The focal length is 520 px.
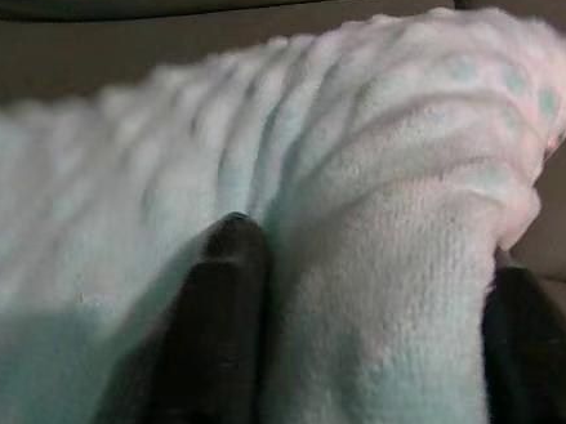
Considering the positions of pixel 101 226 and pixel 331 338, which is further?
pixel 101 226

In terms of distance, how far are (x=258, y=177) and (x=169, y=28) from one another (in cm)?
34.2

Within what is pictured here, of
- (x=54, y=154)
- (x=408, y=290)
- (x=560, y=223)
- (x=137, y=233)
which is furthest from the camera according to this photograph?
(x=560, y=223)

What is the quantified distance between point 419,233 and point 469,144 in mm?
36

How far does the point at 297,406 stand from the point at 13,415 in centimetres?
5.4

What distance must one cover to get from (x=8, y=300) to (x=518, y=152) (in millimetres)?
107

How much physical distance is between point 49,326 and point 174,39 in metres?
0.353

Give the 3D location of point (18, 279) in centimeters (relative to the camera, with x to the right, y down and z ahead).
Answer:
(-5.4, 1.4, 10.9)

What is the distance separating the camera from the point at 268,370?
0.070 meters

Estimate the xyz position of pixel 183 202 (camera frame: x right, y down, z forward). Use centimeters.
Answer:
(-2.2, -0.2, 11.9)

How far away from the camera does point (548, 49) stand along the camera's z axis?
0.511ft

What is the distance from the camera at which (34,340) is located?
0.098m

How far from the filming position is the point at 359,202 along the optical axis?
0.079m

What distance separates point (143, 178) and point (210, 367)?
0.073 m

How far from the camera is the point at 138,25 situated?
42.8 centimetres

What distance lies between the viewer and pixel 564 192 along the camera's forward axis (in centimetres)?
29.4

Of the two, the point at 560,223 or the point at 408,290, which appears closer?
the point at 408,290

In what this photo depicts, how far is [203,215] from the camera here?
0.117 metres

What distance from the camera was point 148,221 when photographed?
11.6 centimetres

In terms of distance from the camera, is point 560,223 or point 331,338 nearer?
point 331,338

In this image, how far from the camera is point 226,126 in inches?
5.31

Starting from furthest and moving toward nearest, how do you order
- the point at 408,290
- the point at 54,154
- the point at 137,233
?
the point at 54,154 > the point at 137,233 > the point at 408,290

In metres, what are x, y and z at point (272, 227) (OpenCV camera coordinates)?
(-0.002, 0.003, 0.108)
